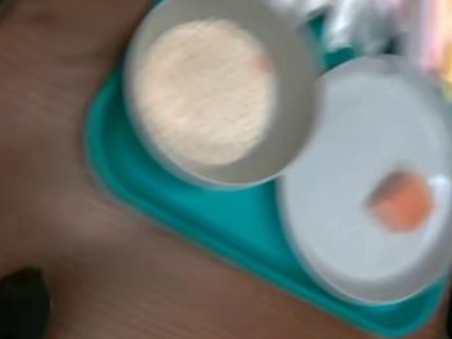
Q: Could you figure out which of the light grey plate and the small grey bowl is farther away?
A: The light grey plate.
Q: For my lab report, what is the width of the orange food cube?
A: 1.8 inches.
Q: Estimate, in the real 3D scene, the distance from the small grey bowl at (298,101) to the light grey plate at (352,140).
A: 2.7 inches.
